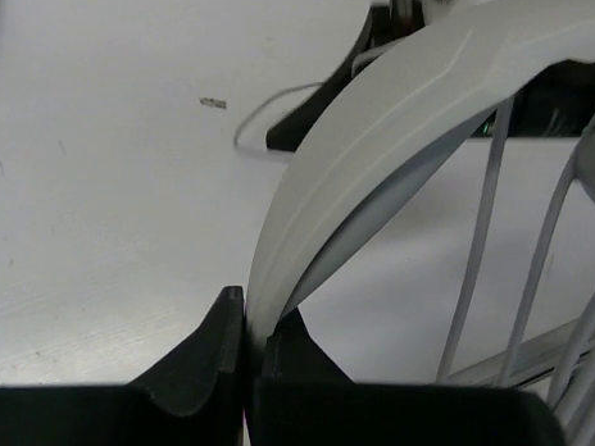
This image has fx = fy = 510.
(1) what is the distance from camera to the spot at (28,258) minus the distance to the spot at (221,378)
(in mm) Use a full sentence.
Solution: The depth gap between the spot at (221,378) and the farther spot at (28,258) is 423 mm.
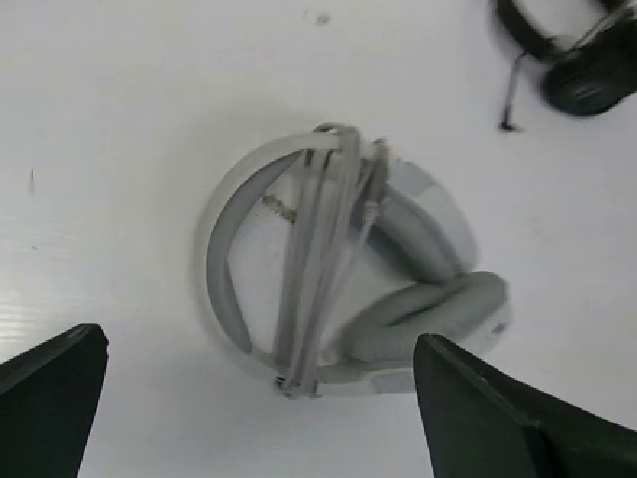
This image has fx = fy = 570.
(2) what is the distance from camera to the spot at (546,52) minus the distance to the spot at (290,288)
(in mm) Use a full sentence.
Solution: The depth gap between the spot at (290,288) and the farther spot at (546,52) is 120 mm.
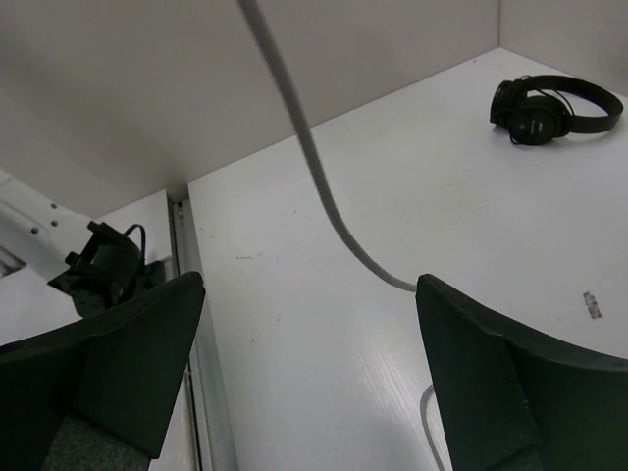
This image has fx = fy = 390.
(3) what is the distance from camera to the spot at (196,164) minus the distance to the spot at (416,417)
(in mm) Use a full sentence.
Solution: The depth gap between the spot at (416,417) and the farther spot at (196,164) is 368 mm.
